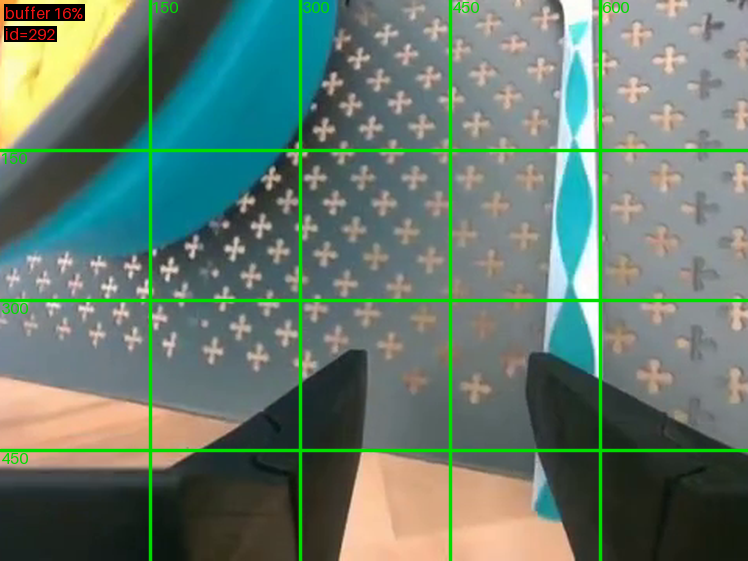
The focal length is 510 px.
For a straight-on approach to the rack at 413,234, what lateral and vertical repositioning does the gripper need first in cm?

0.9 cm to the left and 1.9 cm up in the gripper's own frame.

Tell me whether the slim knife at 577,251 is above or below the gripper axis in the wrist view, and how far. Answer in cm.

Nudge it 1.9 cm up.

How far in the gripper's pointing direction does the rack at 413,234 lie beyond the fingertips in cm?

About 4.1 cm along the axis.

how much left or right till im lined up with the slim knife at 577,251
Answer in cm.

Roughly 3.1 cm to the right.

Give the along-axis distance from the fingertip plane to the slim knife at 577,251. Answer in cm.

The slim knife at 577,251 is 2.4 cm ahead.

